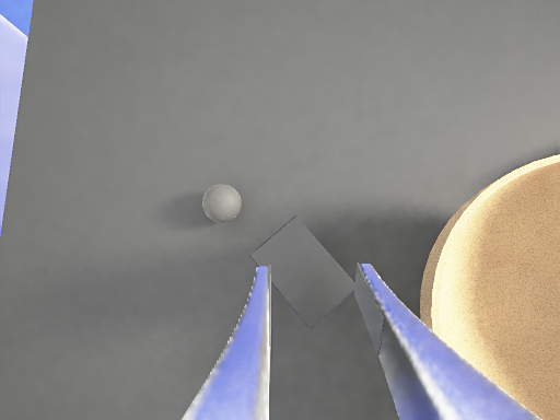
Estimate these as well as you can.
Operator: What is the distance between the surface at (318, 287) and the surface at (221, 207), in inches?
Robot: 6.3 in.
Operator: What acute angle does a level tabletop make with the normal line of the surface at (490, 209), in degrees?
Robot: 33 deg.
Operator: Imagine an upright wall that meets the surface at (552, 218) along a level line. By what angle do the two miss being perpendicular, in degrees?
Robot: 46 deg.
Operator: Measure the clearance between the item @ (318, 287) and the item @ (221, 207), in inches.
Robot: 2.4 in.
